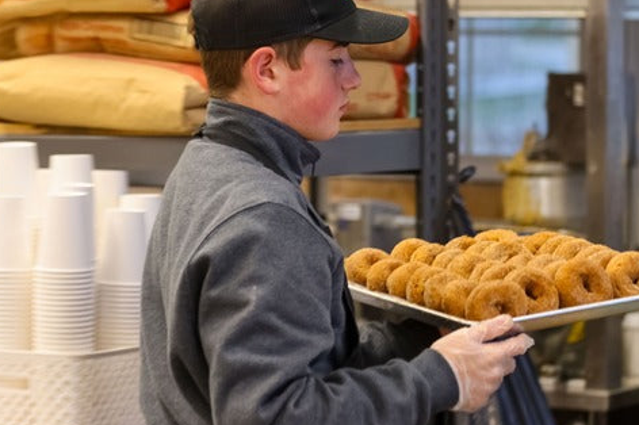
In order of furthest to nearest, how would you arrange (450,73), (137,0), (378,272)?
1. (450,73)
2. (137,0)
3. (378,272)

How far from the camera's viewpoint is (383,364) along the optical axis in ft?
8.40

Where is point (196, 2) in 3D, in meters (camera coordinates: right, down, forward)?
(-0.17, -0.30, 2.55)

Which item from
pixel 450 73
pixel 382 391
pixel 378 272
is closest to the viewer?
pixel 382 391

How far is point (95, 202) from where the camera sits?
3428 mm

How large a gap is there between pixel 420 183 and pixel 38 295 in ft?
4.25

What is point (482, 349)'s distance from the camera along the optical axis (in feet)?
8.20

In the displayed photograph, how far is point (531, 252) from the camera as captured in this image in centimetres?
302

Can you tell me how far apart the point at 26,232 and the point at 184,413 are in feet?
2.77

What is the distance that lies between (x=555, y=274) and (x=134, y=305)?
2.68 ft

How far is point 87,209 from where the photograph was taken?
3.14m

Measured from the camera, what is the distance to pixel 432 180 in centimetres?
422

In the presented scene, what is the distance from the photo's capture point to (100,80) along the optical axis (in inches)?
143

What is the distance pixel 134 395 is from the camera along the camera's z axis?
3.23 m

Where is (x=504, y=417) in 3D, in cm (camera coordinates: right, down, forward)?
(39, 43, 382)

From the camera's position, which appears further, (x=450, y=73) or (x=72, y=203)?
(x=450, y=73)

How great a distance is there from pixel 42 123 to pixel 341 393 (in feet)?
5.23

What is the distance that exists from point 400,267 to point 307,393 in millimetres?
636

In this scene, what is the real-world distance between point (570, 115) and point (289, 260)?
2693mm

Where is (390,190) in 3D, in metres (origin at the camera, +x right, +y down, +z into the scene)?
(0.24, -0.08, 6.18)

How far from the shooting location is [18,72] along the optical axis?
3723mm

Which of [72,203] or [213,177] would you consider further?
[72,203]

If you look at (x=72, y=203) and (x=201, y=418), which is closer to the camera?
(x=201, y=418)
